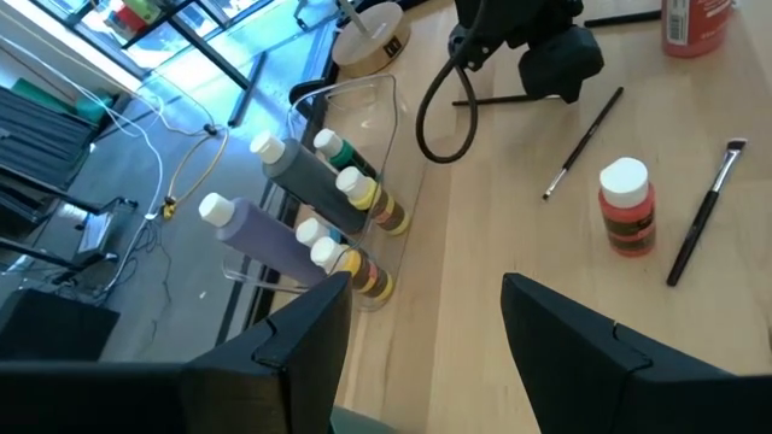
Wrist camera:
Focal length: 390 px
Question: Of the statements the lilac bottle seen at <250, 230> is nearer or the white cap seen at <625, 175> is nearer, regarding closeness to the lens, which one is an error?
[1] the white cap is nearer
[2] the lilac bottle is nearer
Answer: 2

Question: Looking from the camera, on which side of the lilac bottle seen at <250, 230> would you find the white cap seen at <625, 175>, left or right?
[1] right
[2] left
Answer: 1

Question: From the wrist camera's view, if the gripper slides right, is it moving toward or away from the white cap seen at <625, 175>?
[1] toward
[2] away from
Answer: 1

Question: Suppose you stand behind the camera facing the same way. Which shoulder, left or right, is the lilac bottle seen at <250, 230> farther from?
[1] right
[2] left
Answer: 1

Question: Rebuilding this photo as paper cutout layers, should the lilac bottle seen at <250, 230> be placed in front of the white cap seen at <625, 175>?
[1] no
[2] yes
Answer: 1

